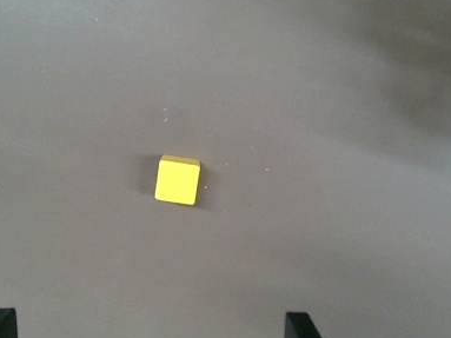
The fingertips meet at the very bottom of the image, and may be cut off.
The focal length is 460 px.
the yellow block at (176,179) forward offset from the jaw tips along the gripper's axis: 0.39 meters
